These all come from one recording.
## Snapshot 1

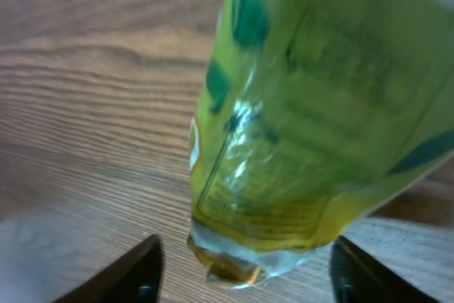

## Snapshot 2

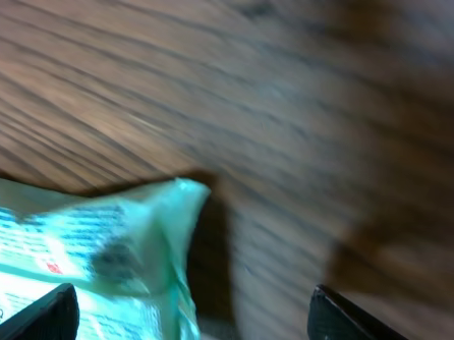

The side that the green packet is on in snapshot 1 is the right.
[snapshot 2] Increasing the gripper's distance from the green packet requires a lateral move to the right.
